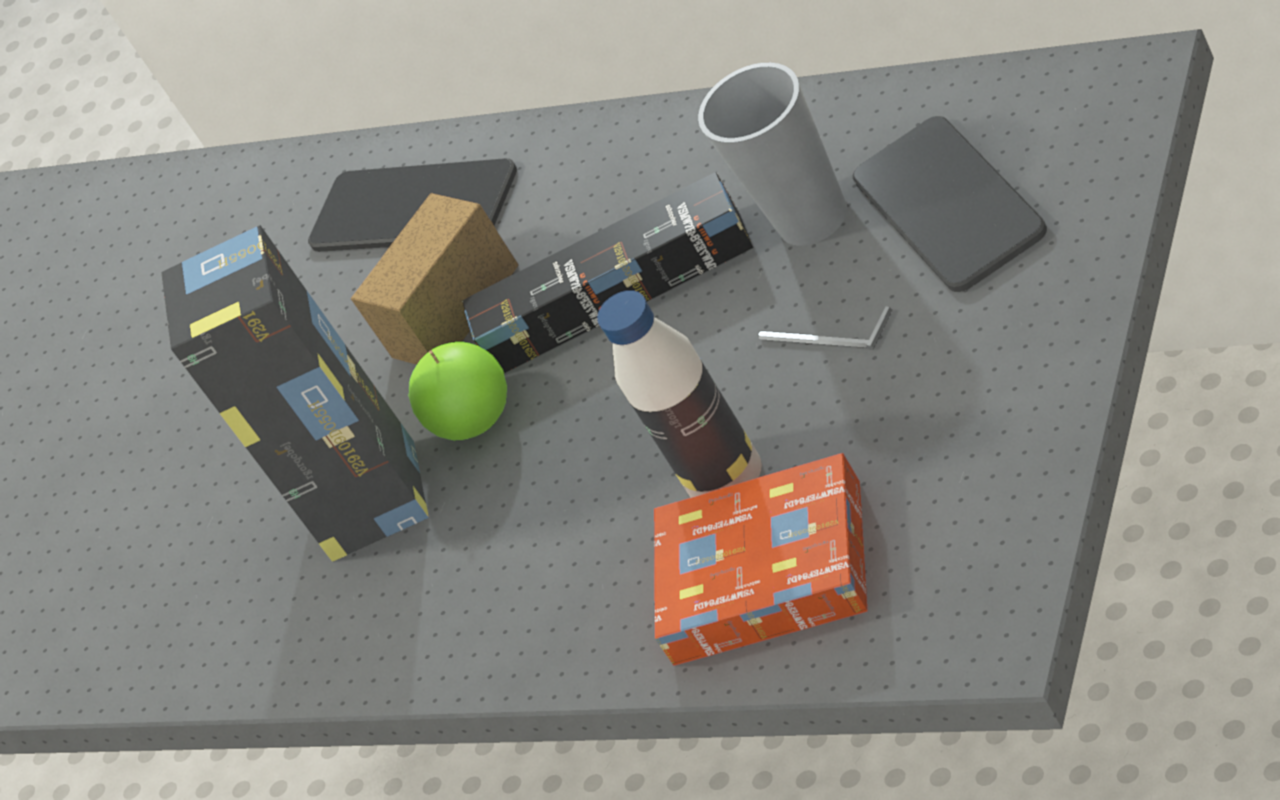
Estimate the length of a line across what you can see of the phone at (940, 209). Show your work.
True span ≈ 7.2 cm
Edges: (906, 241), (991, 165)
Span in pixels = sqrt((991 - 906)^2 + (241 - 165)^2) = 114 px
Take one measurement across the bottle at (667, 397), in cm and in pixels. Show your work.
True span ≈ 4.8 cm
Edges: (638, 415), (708, 372)
Span in pixels = sqrt((708 - 638)^2 + (415 - 372)^2) = 82 px
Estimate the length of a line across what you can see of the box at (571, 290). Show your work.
True span ≈ 18.7 cm
Edges: (474, 340), (737, 208)
Span in pixels = sqrt((737 - 474)^2 + (340 - 208)^2) = 294 px
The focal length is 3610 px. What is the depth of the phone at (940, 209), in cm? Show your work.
Distance from the camera = focal length * true span / span in pixels = 3610 * 7.2 / 114 = 228.0 cm
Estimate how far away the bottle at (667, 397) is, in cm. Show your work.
Distance from the camera = focal length * true span / span in pixels = 3610 * 4.8 / 82 = 211.3 cm
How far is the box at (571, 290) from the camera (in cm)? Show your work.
Distance from the camera = focal length * true span / span in pixels = 3610 * 18.7 / 294 = 229.6 cm
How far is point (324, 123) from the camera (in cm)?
302.2
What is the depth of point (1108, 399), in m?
2.076
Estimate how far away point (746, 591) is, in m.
2.056
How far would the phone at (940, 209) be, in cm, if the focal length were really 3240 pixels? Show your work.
Distance from the camera = focal length * true span / span in pixels = 3240 * 7.2 / 114 = 204.6 cm
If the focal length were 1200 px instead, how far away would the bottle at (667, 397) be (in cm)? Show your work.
Distance from the camera = focal length * true span / span in pixels = 1200 * 4.8 / 82 = 70.2 cm
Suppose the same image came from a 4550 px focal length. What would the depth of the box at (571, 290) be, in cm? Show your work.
Distance from the camera = focal length * true span / span in pixels = 4550 * 18.7 / 294 = 289.4 cm
